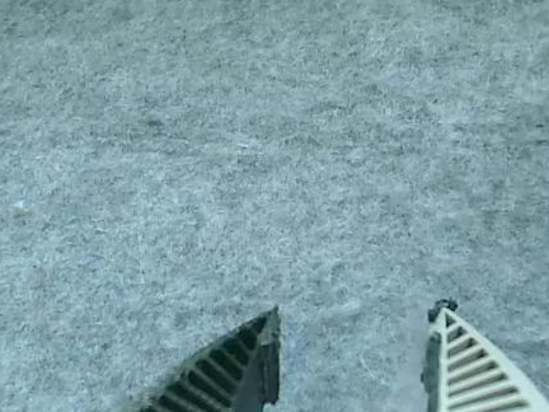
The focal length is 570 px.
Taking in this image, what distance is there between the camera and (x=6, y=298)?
20.4 cm

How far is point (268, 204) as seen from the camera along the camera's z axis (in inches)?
7.67

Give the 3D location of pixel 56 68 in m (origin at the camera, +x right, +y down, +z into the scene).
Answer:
(-0.093, -0.059, 0.253)

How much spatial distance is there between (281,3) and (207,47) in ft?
0.115

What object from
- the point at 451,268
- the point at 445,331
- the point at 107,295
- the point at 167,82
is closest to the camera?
the point at 445,331

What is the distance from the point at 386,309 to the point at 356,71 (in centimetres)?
9.1

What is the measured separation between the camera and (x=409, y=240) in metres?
0.175

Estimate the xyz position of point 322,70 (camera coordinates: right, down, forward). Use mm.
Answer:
(18, -50, 216)

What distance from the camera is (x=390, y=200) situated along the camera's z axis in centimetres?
18.3

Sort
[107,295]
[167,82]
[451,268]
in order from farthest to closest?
[167,82] > [107,295] > [451,268]

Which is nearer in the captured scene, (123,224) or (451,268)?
(451,268)

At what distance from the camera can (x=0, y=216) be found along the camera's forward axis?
0.222 meters

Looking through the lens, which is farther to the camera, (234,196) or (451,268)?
(234,196)

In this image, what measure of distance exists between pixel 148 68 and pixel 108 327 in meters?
0.108

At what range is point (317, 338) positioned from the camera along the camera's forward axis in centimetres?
16.9

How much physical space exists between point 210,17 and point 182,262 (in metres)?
0.110

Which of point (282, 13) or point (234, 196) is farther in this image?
point (282, 13)

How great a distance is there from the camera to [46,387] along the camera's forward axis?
18.4 cm

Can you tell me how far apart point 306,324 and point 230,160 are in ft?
0.224

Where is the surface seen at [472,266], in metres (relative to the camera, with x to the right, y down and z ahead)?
(0.058, 0.018, 0.167)

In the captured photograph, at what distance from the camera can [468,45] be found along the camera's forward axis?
20.4cm

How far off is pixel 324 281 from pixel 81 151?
4.43 inches

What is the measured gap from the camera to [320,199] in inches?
7.49
